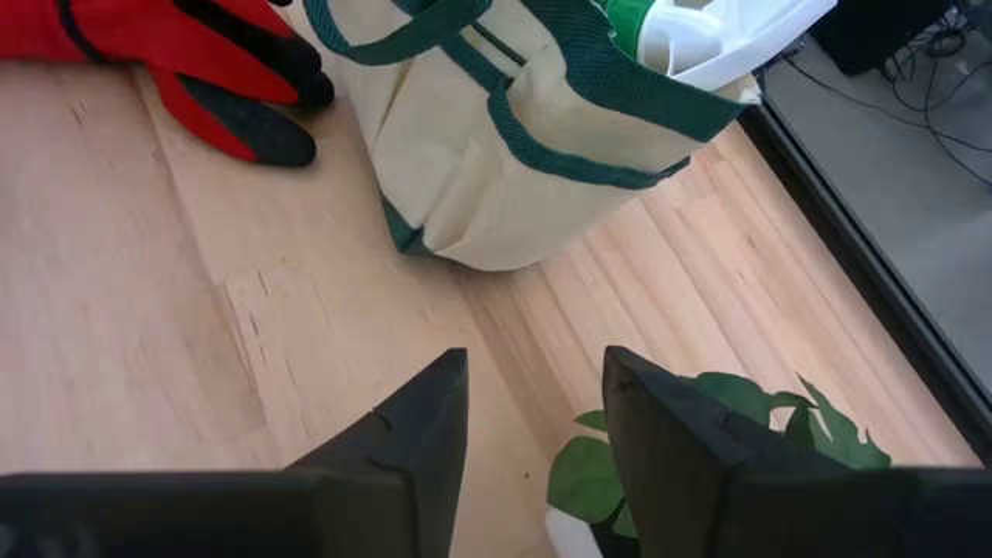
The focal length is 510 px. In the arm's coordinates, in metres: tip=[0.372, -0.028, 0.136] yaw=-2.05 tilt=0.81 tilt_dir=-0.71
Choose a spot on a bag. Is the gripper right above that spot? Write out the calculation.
Bag: at (512, 140)
Going straight down, the gripper lands at: (438, 443)
Error right in the picture ≈ 0.007 m
Error up in the picture ≈ 0.097 m
Picture right, in the arm's axes = (cos(yaw), sin(yaw)) = (cos(-2.05), sin(-2.05)) = (-0.461, -0.887)
Picture up, in the arm's axes = (-sin(yaw), cos(yaw)) = (0.887, -0.461)
Move = error right · picture right + error up · picture up = 0.007 · (-0.461, -0.887) + 0.097 · (0.887, -0.461) = (0.083, -0.051) m
Target = tip + move = (0.372, -0.028) + (0.083, -0.051) = (0.455, -0.079) m
Length of the move = √(0.083² + (-0.051)²) = 0.097 m
Lined up (within 0.02 m)? 0.097 ≥ 0.02, so no
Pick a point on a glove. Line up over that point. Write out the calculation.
Glove: at (202, 78)
Going straight down, the gripper lands at: (438, 443)
Error right in the picture ≈ -0.130 m
Error up in the picture ≈ 0.161 m
Picture right, in the arm's axes = (cos(yaw), sin(yaw)) = (cos(-2.05), sin(-2.05)) = (-0.461, -0.887)
Picture up, in the arm's axes = (-sin(yaw), cos(yaw)) = (0.887, -0.461)
Move = error right · picture right + error up · picture up = -0.130 · (-0.461, -0.887) + 0.161 · (0.887, -0.461) = (0.203, 0.041) m
Target = tip + move = (0.372, -0.028) + (0.203, 0.041) = (0.575, 0.013) m
Length of the move = √(0.203² + 0.041²) = 0.207 m
Lined up before moving (within 0.02 m)? 0.207 ≥ 0.02, so no
